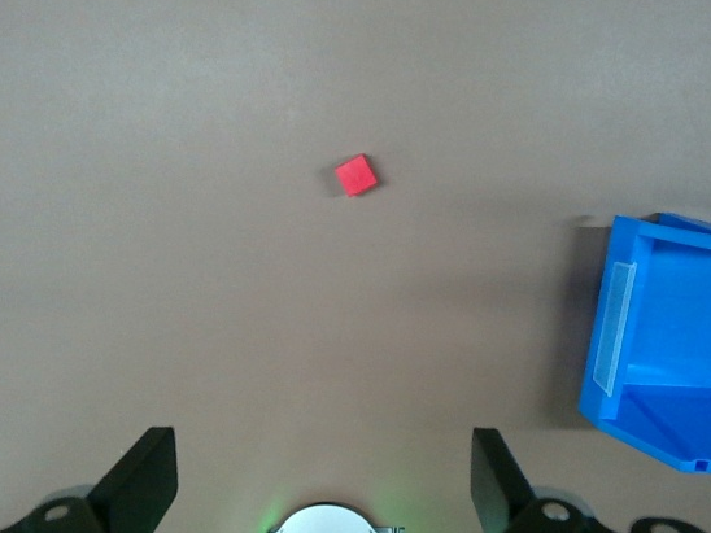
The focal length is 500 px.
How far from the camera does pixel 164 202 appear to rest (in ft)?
1.940

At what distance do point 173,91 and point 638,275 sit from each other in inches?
21.39

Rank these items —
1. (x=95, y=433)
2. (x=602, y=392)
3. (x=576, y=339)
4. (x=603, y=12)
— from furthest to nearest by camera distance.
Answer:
1. (x=95, y=433)
2. (x=576, y=339)
3. (x=602, y=392)
4. (x=603, y=12)

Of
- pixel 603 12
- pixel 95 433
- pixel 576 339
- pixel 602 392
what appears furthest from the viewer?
pixel 95 433

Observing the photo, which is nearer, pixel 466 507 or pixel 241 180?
pixel 241 180

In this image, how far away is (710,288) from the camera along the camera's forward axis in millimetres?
594

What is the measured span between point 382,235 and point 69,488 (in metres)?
0.568

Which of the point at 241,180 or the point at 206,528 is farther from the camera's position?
the point at 206,528

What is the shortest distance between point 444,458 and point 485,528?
576 millimetres

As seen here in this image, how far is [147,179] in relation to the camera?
23.02 inches

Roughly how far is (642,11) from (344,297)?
447 mm

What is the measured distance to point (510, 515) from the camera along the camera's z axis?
11.3 cm

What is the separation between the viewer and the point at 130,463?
126mm

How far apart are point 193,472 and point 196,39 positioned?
1.810 ft

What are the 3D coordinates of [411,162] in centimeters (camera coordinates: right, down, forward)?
(6.4, -11.7, 57.1)

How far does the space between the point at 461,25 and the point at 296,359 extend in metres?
0.431

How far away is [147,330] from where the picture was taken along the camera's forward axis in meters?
0.633

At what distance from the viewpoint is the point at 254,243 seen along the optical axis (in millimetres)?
600

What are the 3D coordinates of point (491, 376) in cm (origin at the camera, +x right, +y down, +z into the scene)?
(17.2, 14.0, 63.6)

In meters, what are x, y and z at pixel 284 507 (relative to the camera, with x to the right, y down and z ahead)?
(-0.099, 0.338, 0.697)

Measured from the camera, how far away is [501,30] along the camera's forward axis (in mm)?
532

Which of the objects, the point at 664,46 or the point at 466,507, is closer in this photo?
the point at 664,46

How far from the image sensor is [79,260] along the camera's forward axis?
0.613 meters
